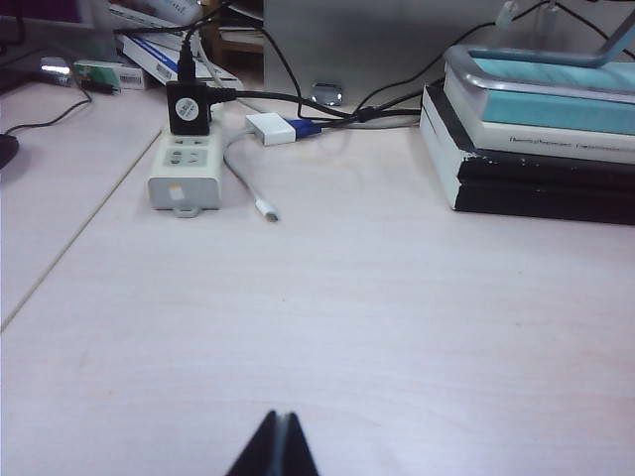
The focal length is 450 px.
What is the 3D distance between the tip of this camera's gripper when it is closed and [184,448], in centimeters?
14.8

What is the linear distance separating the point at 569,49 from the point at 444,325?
43.8cm

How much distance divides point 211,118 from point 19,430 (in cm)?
31.4

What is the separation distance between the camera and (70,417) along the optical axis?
224mm

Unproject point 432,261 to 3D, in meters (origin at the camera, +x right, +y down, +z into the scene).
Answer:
(0.083, 0.017, 0.353)

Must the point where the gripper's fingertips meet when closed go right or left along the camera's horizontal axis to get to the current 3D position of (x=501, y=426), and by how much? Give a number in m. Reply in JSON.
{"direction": "right", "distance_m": 0.102}

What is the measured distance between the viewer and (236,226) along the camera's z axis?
36.9 cm

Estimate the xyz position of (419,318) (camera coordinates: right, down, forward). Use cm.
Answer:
(6.2, 5.3, 30.1)

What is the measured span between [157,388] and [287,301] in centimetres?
9.6

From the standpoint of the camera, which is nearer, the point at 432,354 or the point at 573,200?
the point at 432,354

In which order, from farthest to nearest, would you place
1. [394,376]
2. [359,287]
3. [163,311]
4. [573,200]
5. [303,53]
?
[303,53]
[573,200]
[359,287]
[163,311]
[394,376]

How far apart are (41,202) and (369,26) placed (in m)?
0.432

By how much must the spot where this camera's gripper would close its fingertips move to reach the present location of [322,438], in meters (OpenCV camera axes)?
(0.008, 0.062, 0.131)

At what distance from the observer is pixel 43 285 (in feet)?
0.973

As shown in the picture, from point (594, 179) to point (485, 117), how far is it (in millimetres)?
115

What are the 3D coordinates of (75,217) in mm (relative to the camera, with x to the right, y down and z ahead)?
(-199, -17, 361)

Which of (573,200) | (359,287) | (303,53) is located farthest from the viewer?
(303,53)

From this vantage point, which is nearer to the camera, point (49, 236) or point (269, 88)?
point (49, 236)

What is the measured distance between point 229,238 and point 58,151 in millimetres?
229

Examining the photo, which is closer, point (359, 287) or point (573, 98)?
point (359, 287)

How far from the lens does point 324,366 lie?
0.262 m

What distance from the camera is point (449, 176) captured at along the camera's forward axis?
0.435 meters

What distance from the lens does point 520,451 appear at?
22.9cm

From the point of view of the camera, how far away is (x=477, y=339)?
28.9 cm

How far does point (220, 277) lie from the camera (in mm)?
318

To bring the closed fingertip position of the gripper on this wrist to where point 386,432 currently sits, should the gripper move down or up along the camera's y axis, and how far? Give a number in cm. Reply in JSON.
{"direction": "down", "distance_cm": 6.1}

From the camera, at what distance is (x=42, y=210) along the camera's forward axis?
364 millimetres
